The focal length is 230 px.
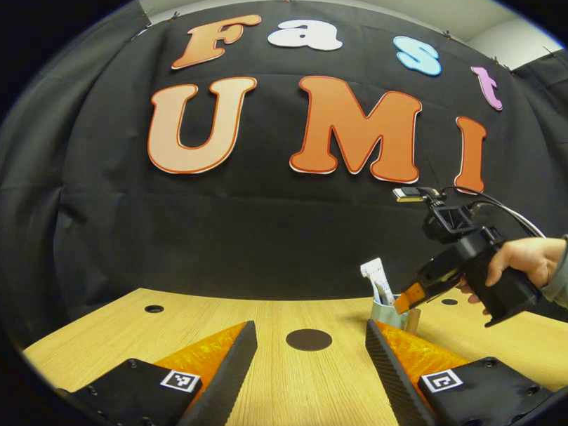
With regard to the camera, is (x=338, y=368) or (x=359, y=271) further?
(x=359, y=271)

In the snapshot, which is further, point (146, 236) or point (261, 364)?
point (146, 236)

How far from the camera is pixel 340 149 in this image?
0.554 meters

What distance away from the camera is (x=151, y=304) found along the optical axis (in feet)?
1.735

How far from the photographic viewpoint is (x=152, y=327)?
411 mm

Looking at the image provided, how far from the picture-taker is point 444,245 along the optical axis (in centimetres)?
59.5

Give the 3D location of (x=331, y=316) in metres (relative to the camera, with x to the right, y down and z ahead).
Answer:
(0.127, 0.328, 0.552)

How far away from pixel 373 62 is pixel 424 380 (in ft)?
2.709

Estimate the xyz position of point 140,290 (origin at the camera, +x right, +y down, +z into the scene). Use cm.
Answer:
(-49.3, 27.8, 60.3)

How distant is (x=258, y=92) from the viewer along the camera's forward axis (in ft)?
1.804

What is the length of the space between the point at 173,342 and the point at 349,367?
37.5cm

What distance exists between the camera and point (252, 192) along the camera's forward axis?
0.579 meters

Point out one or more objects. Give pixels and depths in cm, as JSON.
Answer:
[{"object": "cup", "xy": [387, 311], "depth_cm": 37.7}]

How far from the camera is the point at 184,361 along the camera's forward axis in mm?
84

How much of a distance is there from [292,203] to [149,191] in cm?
42.7

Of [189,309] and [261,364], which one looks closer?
[261,364]

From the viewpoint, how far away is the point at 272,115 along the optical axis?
1.812ft

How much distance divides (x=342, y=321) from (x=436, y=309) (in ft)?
0.963
